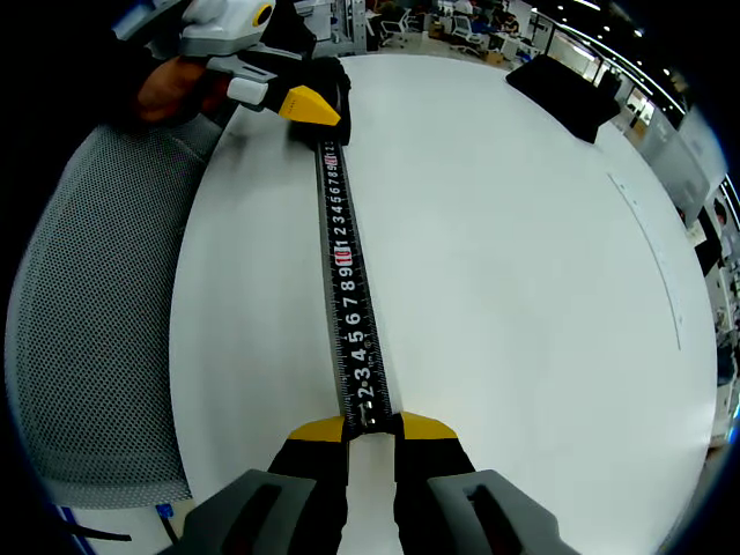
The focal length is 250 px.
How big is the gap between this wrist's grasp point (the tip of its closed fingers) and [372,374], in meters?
0.03

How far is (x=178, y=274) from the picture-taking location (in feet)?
0.51

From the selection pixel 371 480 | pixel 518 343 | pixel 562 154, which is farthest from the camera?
pixel 562 154

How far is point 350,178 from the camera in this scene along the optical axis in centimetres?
17.9

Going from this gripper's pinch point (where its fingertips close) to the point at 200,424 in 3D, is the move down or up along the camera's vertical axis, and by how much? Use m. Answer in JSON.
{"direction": "down", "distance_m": 0.028}

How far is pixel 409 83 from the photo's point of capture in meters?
0.24

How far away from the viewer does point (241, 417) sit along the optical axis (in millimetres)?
121

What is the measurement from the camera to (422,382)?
12.9cm

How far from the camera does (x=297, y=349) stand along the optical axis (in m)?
0.14

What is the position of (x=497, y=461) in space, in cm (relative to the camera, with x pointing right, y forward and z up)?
(7.7, 11.0, -10.4)

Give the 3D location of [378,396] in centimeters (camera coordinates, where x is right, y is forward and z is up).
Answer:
(0.2, 11.1, -5.0)

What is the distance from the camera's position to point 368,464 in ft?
0.37

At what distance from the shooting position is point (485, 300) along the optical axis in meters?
0.14

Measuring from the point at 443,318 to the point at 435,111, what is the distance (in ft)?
0.76

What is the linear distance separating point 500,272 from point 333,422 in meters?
0.14

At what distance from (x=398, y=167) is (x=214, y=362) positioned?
0.20 m

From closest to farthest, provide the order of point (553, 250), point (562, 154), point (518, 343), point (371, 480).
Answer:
point (371, 480) < point (518, 343) < point (553, 250) < point (562, 154)

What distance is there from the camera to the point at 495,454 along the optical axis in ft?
0.37

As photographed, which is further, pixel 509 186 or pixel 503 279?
pixel 509 186

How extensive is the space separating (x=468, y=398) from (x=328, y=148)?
8.61 inches

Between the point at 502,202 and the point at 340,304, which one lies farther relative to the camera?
the point at 502,202

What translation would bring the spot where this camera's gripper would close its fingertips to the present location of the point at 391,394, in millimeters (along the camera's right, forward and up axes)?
(6, 2, 5)

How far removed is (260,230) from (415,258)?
11.4cm

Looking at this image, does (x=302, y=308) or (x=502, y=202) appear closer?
(x=302, y=308)

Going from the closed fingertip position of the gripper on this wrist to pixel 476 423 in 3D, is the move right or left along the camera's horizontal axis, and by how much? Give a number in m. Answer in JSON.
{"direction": "right", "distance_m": 0.056}

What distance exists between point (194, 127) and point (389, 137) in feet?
0.89

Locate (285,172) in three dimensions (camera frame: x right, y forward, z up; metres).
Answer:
(-0.077, 0.184, 0.104)
